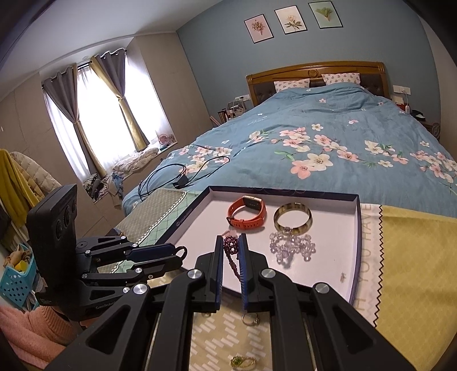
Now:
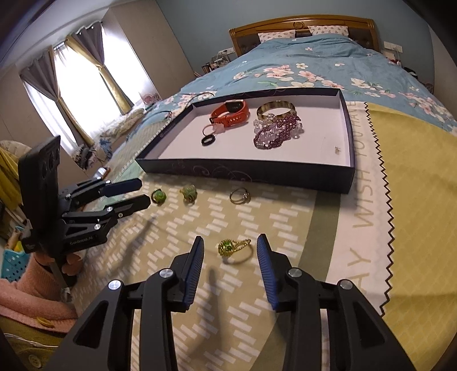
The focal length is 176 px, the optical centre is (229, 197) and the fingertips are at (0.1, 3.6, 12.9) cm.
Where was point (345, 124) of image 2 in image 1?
[356, 241]
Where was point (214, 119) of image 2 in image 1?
[231, 220]
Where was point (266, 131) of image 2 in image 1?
[281, 245]
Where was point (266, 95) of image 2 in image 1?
[284, 194]
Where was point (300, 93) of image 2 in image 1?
[318, 196]
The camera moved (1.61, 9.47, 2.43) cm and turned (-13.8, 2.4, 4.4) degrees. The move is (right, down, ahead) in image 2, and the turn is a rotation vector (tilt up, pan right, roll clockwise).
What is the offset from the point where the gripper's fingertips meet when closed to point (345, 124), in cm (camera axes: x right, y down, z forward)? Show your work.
Match in image 1: (356, 241)
Lens distortion: too large to triangulate
Depth ≈ 17.2 cm
Right of the camera ≈ 14.7 cm
Down from the camera ≈ -9.3 cm
From the fingertips = (right, down, depth) - fingertips = (14.7, -9.3, 17.2) - (0.1, 3.6, 12.9) = (14.6, -12.9, 4.3) cm
If I closed now, would that point be between the fingertips? no
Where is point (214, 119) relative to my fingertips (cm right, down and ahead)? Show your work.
Match in image 1: (231, 220)
Lens distortion: too large to triangulate
Depth ≈ 26.8 cm
Right of the camera ≈ -2.5 cm
Down from the camera ≈ -12.9 cm
From the fingertips = (right, down, depth) - fingertips = (-2.5, -12.9, 26.8) - (0.1, 3.6, 12.9) = (-2.6, -16.5, 13.9) cm
If I closed now, would that point be between the fingertips? no
